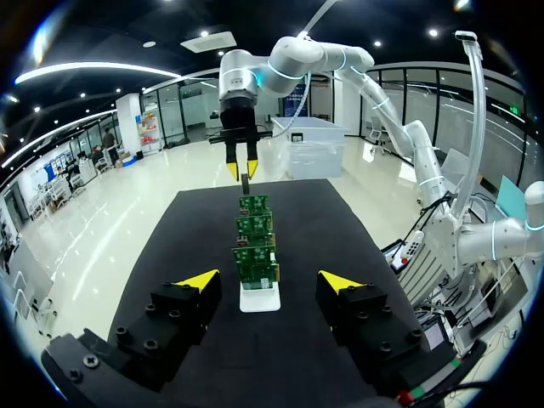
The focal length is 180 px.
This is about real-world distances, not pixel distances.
dist the point at (302, 345) to the point at (167, 193)? roughly 284.5 cm
If I'm looking through this camera, how far away is the point at (308, 271)? Roughly 38.7 cm.
Which one's nearer, the point at (127, 202) or the point at (302, 345)? The point at (302, 345) sits closer.
Can you tell how far the point at (162, 82) is from the camera? The camera is 394.8 cm from the point at (162, 82).
what depth is the point at (198, 206) at Somewhere near 63.5 cm.
What's the z-distance of the point at (277, 254) from the camera? Somewhere near 43.9 cm.
